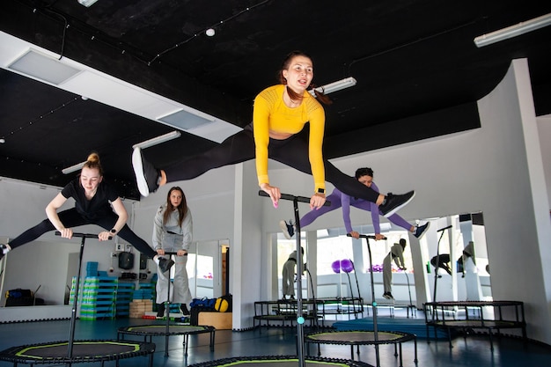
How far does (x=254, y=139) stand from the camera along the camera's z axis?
252cm

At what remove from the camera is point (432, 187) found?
6.87m

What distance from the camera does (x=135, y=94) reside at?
17.9ft

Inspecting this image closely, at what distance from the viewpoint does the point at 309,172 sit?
108 inches

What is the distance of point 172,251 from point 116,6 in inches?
109

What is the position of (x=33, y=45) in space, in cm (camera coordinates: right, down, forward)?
(-250, -143, 429)

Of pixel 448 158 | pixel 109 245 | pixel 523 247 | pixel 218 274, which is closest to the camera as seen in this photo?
pixel 523 247

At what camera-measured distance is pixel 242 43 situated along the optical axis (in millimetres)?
5078

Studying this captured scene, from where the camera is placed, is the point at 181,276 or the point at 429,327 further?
the point at 429,327

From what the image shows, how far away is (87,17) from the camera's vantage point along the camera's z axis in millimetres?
4582

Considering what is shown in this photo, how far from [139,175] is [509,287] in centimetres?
544

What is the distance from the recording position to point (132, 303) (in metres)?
11.0

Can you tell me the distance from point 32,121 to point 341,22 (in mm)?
5623

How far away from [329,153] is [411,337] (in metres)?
4.57

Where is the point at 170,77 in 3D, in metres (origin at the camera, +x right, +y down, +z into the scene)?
(-1.43, -1.44, 5.66)

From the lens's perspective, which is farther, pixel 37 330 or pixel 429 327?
pixel 37 330

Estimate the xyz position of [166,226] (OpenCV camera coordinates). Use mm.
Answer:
(-1276, 506, 4879)

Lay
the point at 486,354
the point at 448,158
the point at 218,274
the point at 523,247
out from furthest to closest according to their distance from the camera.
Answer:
1. the point at 218,274
2. the point at 448,158
3. the point at 523,247
4. the point at 486,354

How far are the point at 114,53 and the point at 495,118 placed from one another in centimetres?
536

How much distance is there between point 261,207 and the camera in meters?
8.41

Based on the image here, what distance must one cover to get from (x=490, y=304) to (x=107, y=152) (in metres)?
7.62

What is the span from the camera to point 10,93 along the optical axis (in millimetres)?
6219
